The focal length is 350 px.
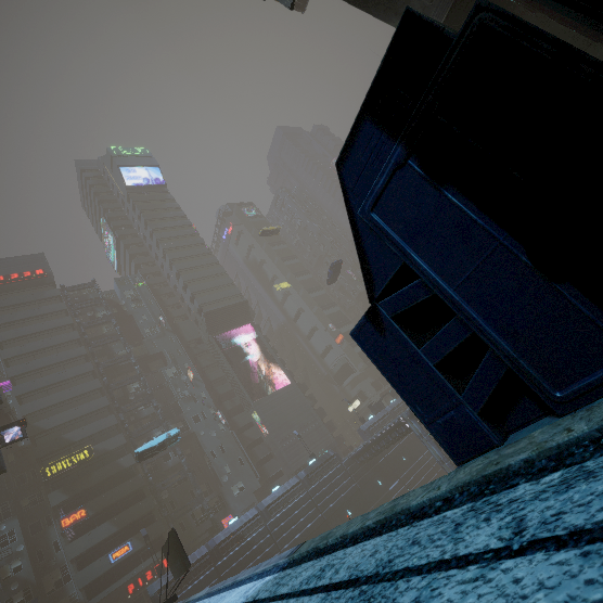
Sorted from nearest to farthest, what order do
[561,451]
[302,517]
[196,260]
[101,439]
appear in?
[561,451] < [302,517] < [101,439] < [196,260]

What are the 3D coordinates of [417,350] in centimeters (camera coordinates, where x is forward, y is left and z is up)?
(228, -77, -33)

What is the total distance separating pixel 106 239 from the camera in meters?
81.4

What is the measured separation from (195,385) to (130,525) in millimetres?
20932

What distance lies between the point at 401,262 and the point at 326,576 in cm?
205

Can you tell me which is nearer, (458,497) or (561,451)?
(561,451)

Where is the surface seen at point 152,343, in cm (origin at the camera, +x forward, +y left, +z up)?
(5982, 2539, -719)

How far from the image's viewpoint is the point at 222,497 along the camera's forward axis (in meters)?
48.8

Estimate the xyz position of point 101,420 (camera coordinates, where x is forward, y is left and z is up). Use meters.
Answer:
(46.48, 26.49, -15.80)

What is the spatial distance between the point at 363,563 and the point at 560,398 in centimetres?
137

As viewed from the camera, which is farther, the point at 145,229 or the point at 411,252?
the point at 145,229

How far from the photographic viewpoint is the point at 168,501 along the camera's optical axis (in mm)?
45694

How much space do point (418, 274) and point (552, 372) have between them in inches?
33.8

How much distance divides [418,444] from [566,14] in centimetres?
5468

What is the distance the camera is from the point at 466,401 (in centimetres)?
211

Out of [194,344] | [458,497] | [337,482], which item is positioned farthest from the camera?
[194,344]

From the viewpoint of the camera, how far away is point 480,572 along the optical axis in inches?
40.7

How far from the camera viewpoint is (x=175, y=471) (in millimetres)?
49526

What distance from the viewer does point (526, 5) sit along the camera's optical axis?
1408cm

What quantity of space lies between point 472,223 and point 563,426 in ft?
3.45

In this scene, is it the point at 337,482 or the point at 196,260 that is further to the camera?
the point at 196,260

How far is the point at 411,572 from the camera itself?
54.0 inches

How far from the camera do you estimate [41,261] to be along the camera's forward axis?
59.1 m
